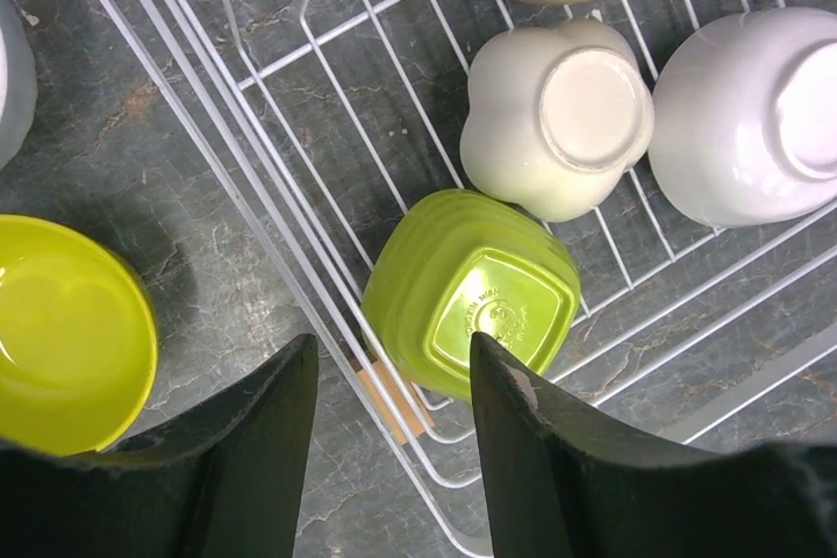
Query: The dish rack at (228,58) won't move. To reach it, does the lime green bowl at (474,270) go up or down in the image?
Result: up
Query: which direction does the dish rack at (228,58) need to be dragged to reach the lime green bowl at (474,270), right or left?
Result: right
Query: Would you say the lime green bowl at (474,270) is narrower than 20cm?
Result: yes
